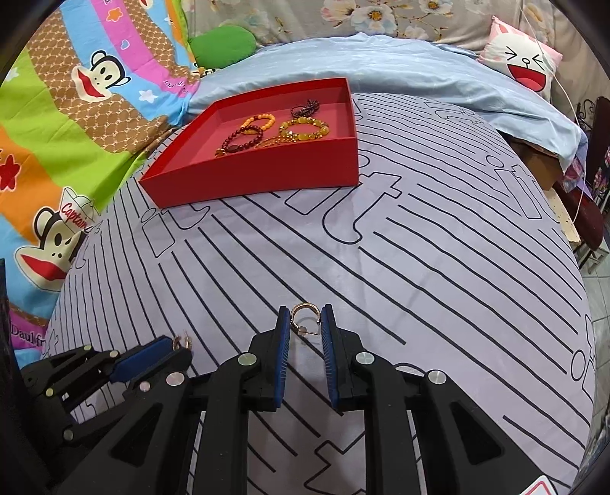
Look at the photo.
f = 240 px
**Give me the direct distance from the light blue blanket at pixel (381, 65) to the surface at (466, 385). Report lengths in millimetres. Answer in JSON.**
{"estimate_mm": 622}

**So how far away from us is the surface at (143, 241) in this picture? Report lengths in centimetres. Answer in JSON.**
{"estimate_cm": 22.9}

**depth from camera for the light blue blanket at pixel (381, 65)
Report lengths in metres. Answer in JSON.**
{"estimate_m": 0.406}

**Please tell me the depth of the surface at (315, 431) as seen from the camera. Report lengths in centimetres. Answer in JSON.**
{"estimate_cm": 10.8}

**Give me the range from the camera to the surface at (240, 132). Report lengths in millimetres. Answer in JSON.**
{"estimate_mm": 317}

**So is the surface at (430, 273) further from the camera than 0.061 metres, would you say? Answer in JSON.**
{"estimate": true}

